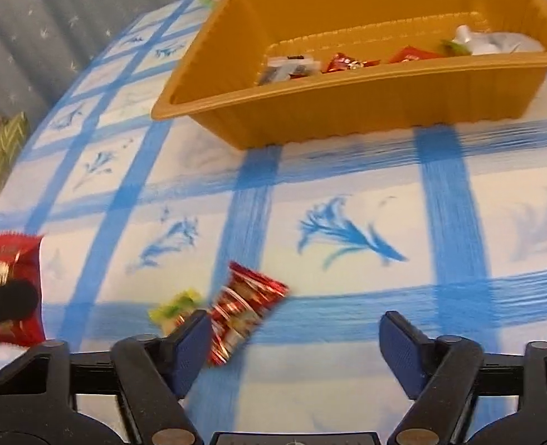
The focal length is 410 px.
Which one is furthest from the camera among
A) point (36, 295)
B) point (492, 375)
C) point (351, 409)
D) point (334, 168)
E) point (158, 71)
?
point (158, 71)

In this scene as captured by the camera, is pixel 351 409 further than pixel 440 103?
No

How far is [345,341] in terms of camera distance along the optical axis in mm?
183

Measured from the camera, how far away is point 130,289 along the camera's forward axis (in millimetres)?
252

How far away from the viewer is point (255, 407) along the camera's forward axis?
176 mm

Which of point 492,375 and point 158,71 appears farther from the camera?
point 158,71

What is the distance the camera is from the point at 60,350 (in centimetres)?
8.2

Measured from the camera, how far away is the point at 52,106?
3.334 feet

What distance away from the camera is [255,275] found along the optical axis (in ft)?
0.696

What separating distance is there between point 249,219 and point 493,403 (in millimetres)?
173

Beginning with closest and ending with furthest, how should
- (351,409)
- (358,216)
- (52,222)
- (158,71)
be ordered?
1. (351,409)
2. (358,216)
3. (52,222)
4. (158,71)

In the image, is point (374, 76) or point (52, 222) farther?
point (52, 222)

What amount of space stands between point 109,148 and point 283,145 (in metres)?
0.195

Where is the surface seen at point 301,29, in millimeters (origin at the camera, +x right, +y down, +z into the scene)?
(25, -189, 378)

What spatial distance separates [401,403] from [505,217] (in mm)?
110

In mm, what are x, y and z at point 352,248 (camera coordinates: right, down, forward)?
(41, 14, 215)

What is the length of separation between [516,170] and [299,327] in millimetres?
150

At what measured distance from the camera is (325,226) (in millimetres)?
231

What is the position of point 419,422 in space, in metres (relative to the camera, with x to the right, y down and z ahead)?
(0.024, 0.033, 0.060)

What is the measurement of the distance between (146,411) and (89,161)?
36.9 cm

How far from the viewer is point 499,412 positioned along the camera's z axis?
0.408ft

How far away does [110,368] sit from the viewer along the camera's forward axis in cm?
8.2

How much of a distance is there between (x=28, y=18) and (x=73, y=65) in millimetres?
170
